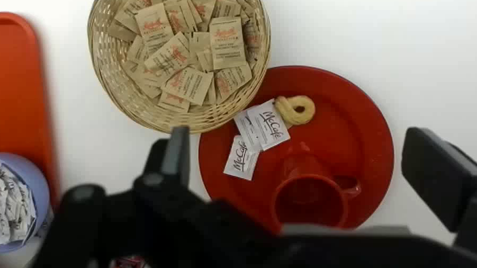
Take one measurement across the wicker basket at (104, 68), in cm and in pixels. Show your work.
Real size ≈ 21.7 cm
Edge pixels: (88, 38), (270, 38)
Apparent size = 270 - 88 = 182 px
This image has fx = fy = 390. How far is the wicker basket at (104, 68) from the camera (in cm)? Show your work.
Distance from the camera = focal length · real size / apparent size = 390 · 21.7 / 182 = 46.5 cm
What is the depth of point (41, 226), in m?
0.58
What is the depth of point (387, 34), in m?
0.49
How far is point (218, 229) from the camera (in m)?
0.09
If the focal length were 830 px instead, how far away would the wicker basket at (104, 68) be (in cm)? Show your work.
Distance from the camera = focal length · real size / apparent size = 830 · 21.7 / 182 = 99.0 cm
